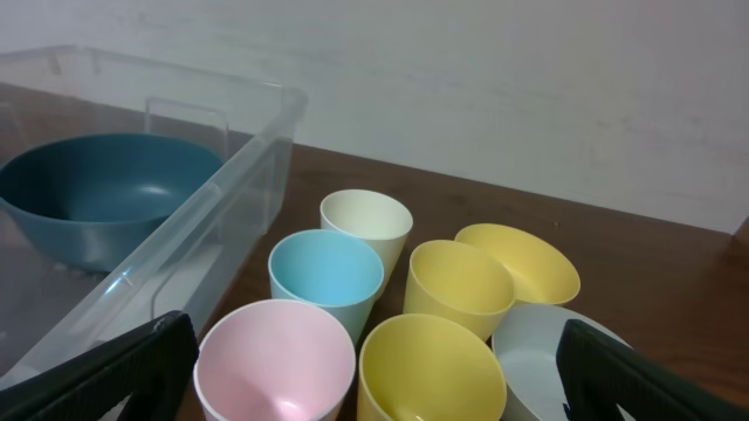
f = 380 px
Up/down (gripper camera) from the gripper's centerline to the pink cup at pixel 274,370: down
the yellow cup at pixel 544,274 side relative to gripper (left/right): right
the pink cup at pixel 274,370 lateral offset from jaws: left by 0.061 meters
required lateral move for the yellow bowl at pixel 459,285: right
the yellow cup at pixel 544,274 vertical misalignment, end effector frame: down by 0.152 meters
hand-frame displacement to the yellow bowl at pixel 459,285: right by 0.071 meters / down by 0.116 meters / forward by 0.186 meters
